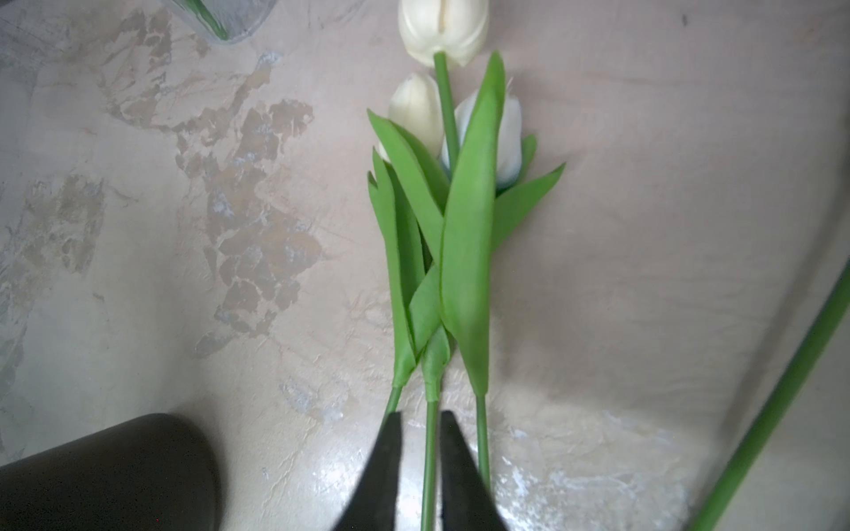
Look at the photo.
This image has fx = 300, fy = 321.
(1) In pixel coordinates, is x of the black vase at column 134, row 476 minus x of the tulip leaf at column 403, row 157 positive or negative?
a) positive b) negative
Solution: b
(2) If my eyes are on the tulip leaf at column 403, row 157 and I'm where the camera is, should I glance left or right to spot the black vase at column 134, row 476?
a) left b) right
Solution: a
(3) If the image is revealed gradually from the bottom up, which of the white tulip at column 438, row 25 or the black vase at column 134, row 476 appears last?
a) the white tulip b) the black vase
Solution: a
